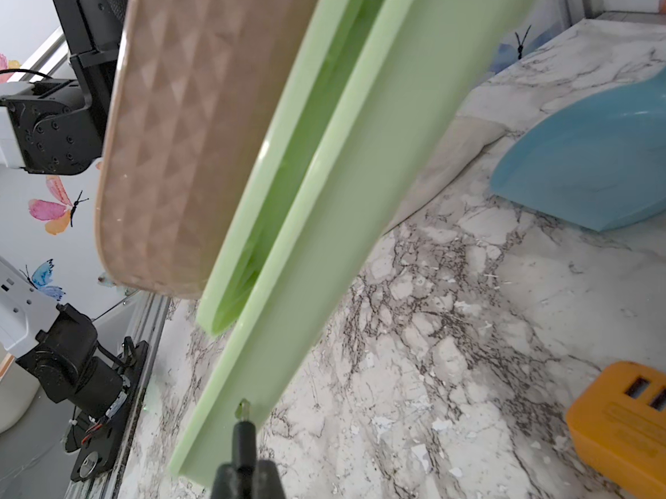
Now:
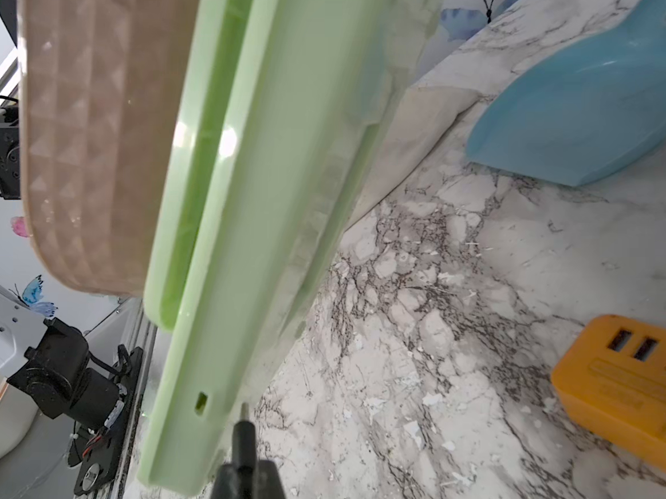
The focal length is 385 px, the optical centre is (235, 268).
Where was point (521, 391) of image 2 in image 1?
[532, 426]
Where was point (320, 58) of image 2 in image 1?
[425, 106]
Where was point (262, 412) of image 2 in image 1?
[268, 419]
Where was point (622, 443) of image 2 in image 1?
[631, 488]
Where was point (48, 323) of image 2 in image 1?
[60, 308]
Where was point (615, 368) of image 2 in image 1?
[630, 415]
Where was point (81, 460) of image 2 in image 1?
[78, 447]
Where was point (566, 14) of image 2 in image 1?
[599, 59]
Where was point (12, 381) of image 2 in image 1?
[21, 362]
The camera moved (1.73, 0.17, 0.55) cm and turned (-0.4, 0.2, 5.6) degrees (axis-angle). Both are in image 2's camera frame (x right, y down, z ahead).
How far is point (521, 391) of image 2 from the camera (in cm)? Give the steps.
Match in image 1: (532, 426)
Lens distortion: small, but non-square pixels can throw off triangulation
Depth ≈ 23.0 cm
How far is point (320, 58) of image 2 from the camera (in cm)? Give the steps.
Match in image 1: (425, 106)
Lens distortion: small, but non-square pixels can throw off triangulation
Depth ≈ 6.4 cm
